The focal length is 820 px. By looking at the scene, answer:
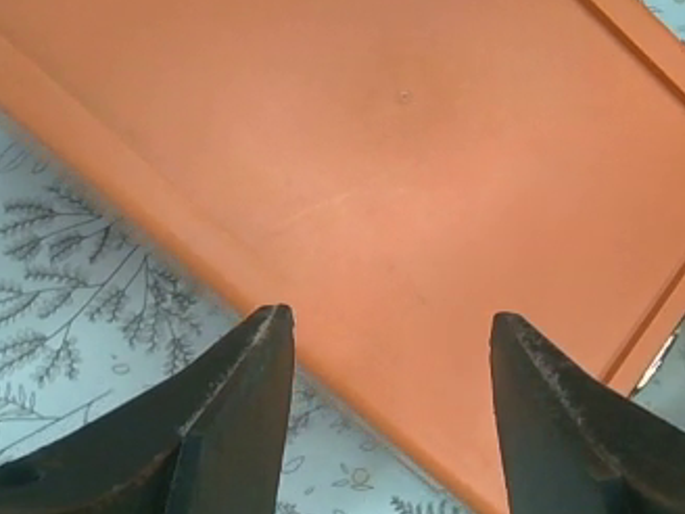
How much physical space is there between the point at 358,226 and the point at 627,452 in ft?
0.537

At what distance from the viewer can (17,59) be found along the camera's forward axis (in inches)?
8.72

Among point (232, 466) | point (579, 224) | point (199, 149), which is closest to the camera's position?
point (232, 466)

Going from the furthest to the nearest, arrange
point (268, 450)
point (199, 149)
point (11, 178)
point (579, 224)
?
point (11, 178) → point (579, 224) → point (199, 149) → point (268, 450)

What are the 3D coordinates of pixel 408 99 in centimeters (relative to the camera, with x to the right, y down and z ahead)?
(2.0, -4.8, 24.7)

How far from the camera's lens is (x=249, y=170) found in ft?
0.774

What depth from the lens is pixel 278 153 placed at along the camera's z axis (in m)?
0.238

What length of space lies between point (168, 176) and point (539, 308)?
11.8cm

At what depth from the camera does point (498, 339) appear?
0.142m

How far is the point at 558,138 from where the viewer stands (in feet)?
0.841

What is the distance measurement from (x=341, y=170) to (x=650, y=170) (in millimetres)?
103

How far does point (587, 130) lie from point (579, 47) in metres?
0.028

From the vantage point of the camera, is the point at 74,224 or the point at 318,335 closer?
the point at 318,335

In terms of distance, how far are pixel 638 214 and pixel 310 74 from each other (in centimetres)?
11.4

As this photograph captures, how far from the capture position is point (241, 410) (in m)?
0.105

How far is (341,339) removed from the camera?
236 mm

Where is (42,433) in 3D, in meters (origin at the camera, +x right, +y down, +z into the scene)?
(-0.126, 0.074, 0.358)

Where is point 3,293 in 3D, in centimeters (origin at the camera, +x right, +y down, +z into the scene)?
(-14.4, 1.5, 35.8)

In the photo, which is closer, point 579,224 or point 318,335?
point 318,335

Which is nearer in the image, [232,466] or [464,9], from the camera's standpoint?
[232,466]

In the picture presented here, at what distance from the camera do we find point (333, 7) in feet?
0.801

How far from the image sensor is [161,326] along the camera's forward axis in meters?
0.370

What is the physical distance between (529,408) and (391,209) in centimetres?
14.2
